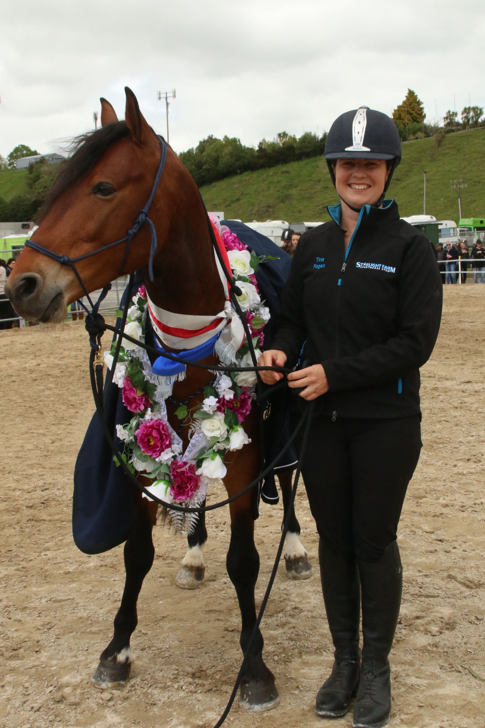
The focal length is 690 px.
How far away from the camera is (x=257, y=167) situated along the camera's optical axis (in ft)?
208

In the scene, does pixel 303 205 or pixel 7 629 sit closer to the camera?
pixel 7 629

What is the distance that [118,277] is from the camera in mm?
2299

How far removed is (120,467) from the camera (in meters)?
2.72

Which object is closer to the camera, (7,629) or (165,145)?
(165,145)

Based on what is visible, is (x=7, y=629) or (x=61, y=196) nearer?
(x=61, y=196)

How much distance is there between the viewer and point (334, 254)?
7.75ft

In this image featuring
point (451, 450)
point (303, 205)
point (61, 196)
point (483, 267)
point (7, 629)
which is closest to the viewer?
point (61, 196)

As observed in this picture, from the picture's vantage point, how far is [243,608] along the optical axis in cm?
268

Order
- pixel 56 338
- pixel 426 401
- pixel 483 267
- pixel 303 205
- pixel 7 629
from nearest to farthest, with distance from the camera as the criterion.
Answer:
pixel 7 629, pixel 426 401, pixel 56 338, pixel 483 267, pixel 303 205

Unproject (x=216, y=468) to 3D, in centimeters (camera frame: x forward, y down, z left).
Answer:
(253, 38, 9)

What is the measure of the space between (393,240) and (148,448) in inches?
45.1

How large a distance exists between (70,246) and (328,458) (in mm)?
1091

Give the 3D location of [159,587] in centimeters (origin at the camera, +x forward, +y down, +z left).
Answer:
(355, 113, 42)

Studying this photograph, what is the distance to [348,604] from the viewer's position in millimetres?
2511

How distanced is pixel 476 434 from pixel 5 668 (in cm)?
415

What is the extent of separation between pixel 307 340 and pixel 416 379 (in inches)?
16.2

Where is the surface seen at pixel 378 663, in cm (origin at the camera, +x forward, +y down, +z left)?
(243, 103, -47)

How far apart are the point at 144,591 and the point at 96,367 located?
1.38 m

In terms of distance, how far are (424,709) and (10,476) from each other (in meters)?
3.64

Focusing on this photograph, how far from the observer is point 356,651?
99.9 inches

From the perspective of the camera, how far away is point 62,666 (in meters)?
2.80

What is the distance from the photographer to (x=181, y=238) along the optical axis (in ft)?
7.69
